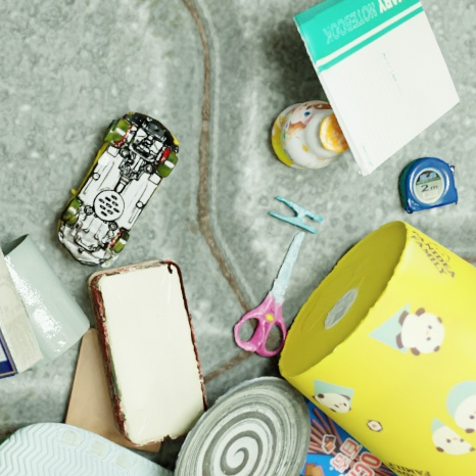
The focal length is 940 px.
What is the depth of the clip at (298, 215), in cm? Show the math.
Edges: (274, 198), (322, 220)
Real size ~ 5.3 cm
Size in pixels = sqrt((322 - 274)**2 + (220 - 198)**2) = 53 px
Depth = focal length * real size / size in pixels = 940 * 5.3 / 53 = 94.0 cm
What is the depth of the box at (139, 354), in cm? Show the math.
Edges: (130, 265), (164, 440)
Real size ~ 17.0 cm
Size in pixels = sqrt((164 - 130)**2 + (440 - 265)**2) = 178 px
Depth = focal length * real size / size in pixels = 940 * 17.0 / 178 = 89.8 cm
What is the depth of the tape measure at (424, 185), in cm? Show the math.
Edges: (398, 186), (456, 186)
Real size ~ 5.8 cm
Size in pixels = 456 - 398 = 58 px
Depth = focal length * real size / size in pixels = 940 * 5.8 / 58 = 94.0 cm
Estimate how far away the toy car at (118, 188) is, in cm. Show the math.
Edges: (159, 120), (73, 258)
Real size ~ 15.4 cm
Size in pixels = sqrt((159 - 73)**2 + (258 - 120)**2) = 163 px
Depth = focal length * real size / size in pixels = 940 * 15.4 / 163 = 88.8 cm
